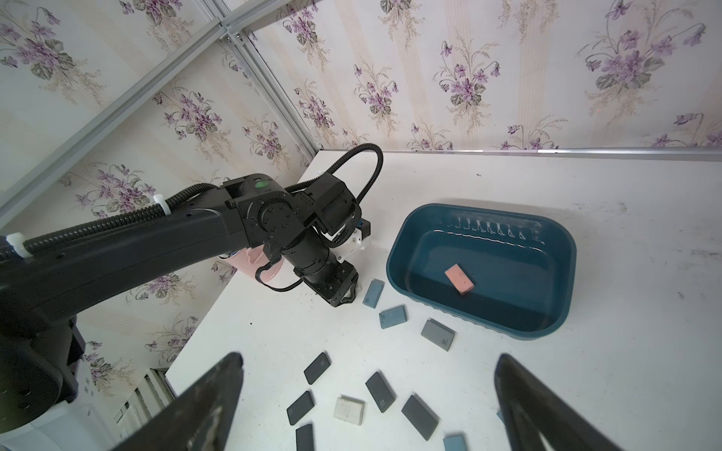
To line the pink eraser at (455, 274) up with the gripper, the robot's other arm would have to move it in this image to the left.
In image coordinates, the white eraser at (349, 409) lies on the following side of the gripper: left.
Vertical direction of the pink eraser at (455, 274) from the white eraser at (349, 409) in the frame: up
